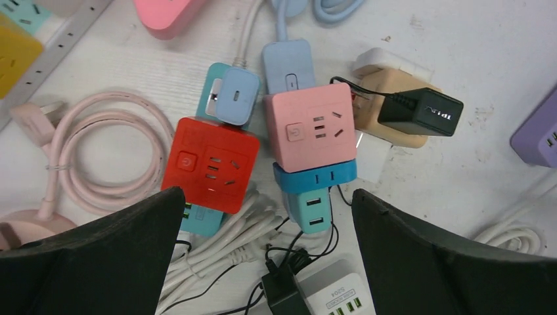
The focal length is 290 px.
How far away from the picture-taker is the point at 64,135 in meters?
0.241

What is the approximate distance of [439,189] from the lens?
341 millimetres

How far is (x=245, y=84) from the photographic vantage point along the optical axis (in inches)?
8.49

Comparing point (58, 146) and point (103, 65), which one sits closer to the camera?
point (58, 146)

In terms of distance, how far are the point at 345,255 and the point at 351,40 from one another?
0.790ft

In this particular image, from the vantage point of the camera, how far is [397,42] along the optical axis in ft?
1.012

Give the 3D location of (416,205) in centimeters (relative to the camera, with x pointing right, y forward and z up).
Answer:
(16.8, 33.9, -5.4)

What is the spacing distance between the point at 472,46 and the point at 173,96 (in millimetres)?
338

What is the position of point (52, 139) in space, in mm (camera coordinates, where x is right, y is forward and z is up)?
(-193, 241, 19)

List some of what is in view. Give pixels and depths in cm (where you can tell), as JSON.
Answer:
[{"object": "pink cube", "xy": [311, 128], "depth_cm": 20.8}, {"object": "beige cube socket", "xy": [384, 89]}, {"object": "black adapter", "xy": [421, 111], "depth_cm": 19.0}]

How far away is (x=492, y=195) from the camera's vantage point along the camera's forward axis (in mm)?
355

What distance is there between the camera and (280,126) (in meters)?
0.204

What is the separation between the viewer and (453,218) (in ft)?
1.148

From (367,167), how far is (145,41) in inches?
9.49

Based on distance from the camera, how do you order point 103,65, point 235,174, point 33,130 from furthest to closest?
point 103,65
point 33,130
point 235,174

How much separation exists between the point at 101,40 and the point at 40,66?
5.4cm

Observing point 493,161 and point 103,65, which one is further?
point 493,161

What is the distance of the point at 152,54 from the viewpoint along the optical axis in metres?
0.269
